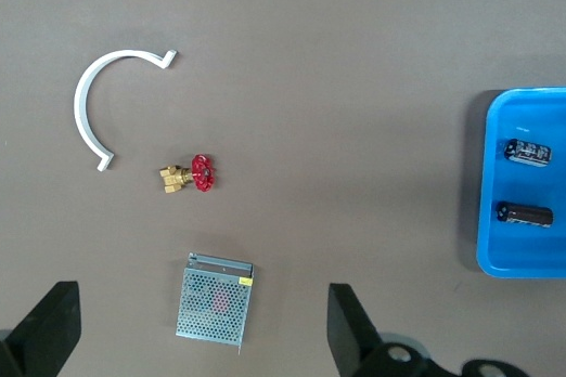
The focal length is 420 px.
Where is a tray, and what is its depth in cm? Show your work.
Pixel: (492, 258)
Edge pixels: (524, 88), (524, 277)
Apparent size = 277 − 88 = 189 px
Physical size ≈ 26.5 cm
Distance = focal length × physical size ÷ apparent size = 420 × 26.5 ÷ 189 = 58.9 cm
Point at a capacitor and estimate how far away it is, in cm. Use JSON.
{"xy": [522, 215], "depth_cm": 56.9}
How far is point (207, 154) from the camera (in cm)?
61.1
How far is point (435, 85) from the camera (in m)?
0.577
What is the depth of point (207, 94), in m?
0.597
